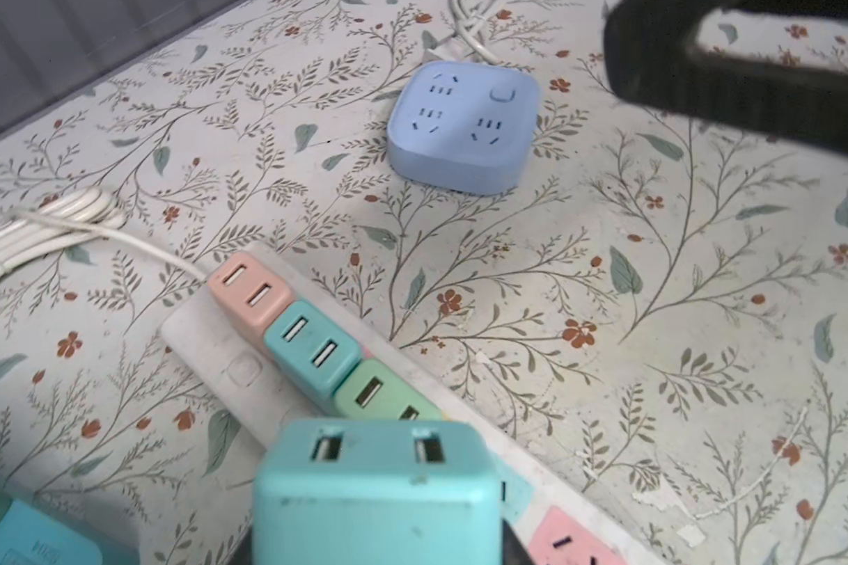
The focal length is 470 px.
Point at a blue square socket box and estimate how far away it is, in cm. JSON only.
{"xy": [465, 113], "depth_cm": 32.8}
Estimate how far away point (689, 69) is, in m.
0.079
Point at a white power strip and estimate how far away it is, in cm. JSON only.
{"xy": [242, 377], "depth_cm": 24.4}
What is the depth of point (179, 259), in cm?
30.7
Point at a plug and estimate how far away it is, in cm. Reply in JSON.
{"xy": [377, 499], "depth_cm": 7.2}
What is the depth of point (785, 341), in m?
0.254
